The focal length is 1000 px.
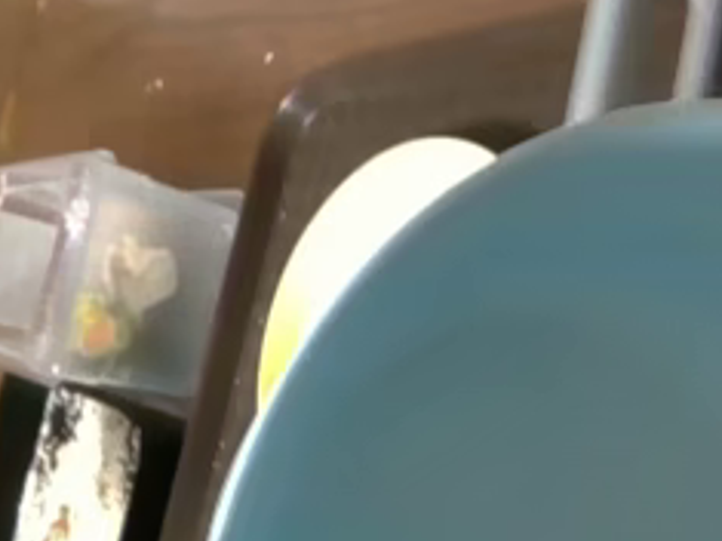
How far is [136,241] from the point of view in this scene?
1.956ft

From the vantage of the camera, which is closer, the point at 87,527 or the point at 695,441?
the point at 695,441

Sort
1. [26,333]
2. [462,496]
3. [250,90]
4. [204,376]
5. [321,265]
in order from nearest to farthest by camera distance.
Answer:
[462,496], [321,265], [204,376], [250,90], [26,333]

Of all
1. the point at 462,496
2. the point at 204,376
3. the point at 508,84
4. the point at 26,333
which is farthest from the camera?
the point at 26,333

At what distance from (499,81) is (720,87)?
0.160m

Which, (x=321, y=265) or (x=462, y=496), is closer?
(x=462, y=496)

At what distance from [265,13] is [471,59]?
8.89 inches

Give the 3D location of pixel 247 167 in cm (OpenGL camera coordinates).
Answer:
(-7.3, 6.4, -62.2)

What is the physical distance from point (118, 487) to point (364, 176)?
0.290 m

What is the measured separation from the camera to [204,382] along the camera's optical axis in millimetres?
561

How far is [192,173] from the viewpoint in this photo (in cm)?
68.6

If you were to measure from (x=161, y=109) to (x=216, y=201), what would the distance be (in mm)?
171

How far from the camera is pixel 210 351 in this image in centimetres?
56.5

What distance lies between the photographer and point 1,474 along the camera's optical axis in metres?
0.757

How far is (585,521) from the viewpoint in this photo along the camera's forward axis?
0.443ft

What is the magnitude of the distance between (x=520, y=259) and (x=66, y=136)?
854mm

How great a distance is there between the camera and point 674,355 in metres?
0.137

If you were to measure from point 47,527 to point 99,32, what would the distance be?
0.461 metres

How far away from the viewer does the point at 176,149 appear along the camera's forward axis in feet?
2.337

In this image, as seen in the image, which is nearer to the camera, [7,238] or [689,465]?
[689,465]

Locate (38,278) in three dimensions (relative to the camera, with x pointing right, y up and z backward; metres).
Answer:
(-0.268, -0.006, -0.798)

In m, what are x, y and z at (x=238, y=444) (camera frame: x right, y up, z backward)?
(-0.068, -0.095, -0.542)

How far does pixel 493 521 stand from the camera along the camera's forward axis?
5.11 inches
